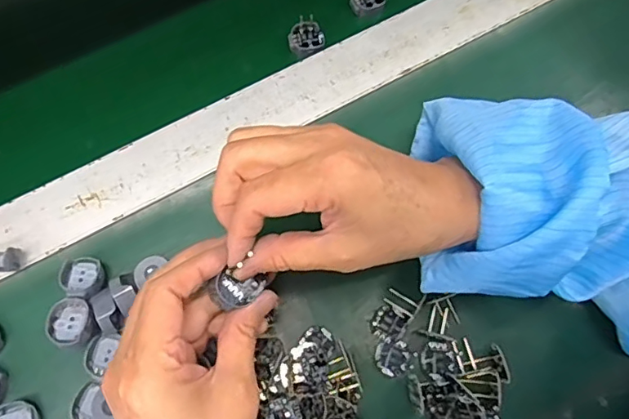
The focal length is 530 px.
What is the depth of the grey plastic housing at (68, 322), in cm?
34.2
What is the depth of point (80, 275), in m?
0.343
